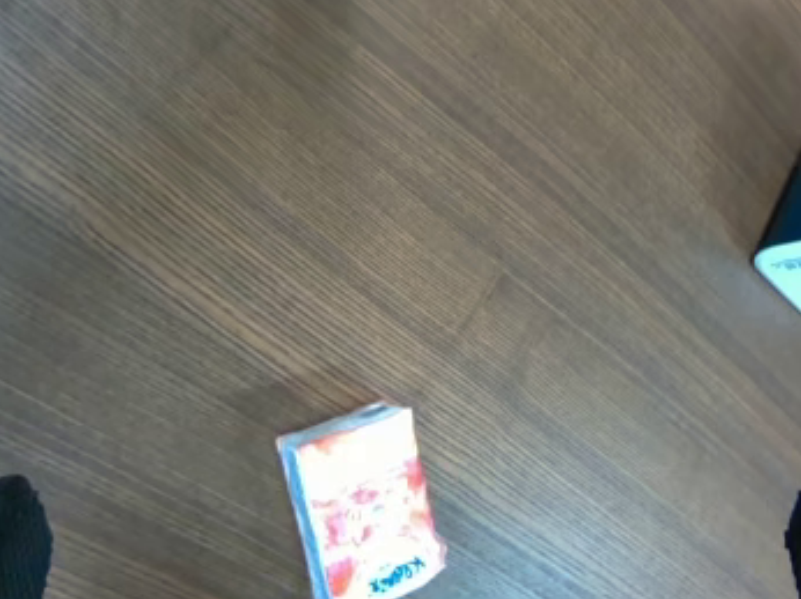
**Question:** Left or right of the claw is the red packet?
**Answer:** left

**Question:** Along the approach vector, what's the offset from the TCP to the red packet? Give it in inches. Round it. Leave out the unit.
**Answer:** 6

